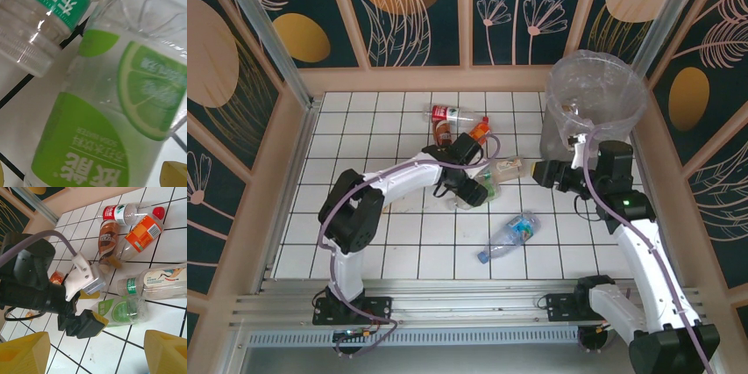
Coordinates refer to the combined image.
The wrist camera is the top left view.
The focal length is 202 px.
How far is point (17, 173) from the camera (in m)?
0.141
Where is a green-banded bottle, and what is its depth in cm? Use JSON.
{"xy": [39, 14], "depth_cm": 8.9}
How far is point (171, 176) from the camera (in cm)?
8.4
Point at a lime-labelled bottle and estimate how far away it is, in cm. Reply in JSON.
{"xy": [120, 126], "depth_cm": 8.7}
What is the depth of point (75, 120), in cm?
8.7
